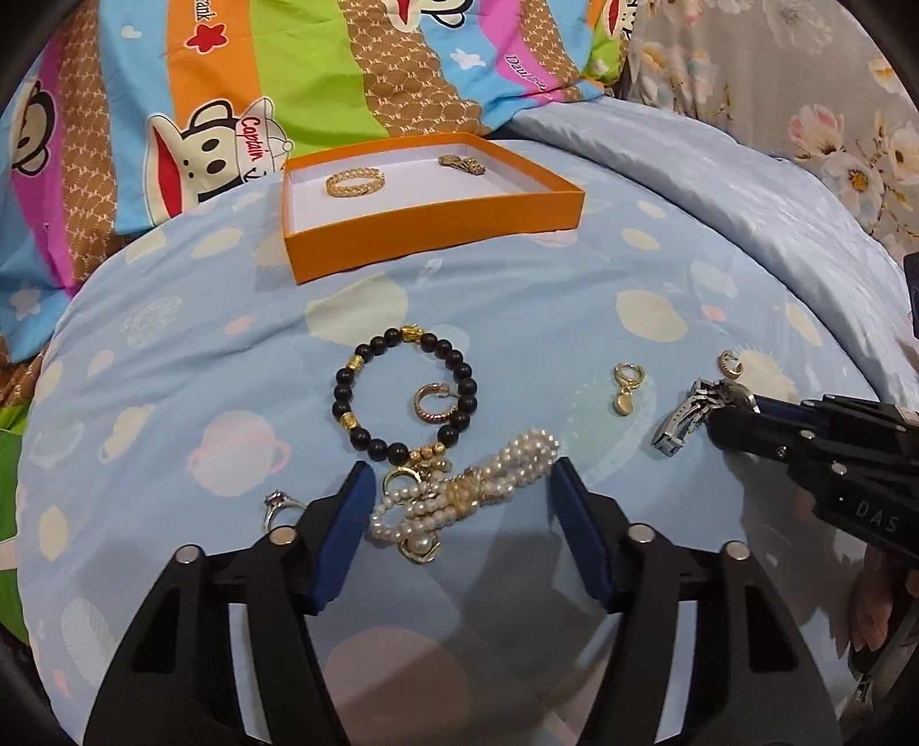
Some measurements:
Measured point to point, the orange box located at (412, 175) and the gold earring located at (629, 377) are 11 in apart.
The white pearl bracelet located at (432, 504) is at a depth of 4 in.
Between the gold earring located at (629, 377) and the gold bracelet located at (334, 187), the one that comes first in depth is the gold earring.
